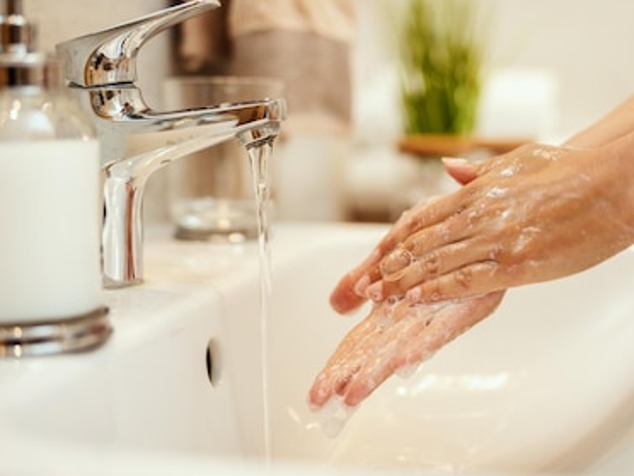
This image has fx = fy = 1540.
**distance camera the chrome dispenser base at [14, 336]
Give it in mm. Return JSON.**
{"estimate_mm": 653}

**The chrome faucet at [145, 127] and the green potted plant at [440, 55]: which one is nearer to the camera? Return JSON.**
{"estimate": "chrome faucet"}

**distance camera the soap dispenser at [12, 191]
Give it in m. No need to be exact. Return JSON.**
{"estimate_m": 0.65}

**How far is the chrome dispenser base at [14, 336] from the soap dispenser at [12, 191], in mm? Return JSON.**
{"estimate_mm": 62}

